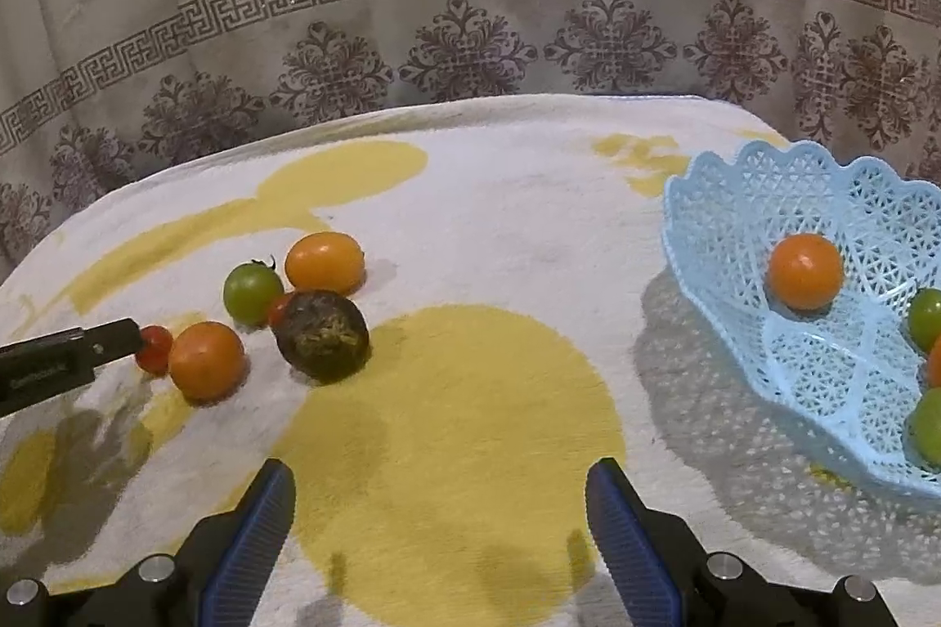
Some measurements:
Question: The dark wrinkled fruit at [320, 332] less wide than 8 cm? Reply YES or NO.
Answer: YES

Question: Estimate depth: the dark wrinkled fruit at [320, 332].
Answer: 21.4 cm

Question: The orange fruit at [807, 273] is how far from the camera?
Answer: 17.6 cm

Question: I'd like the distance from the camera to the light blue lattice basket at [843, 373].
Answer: 16.0 cm

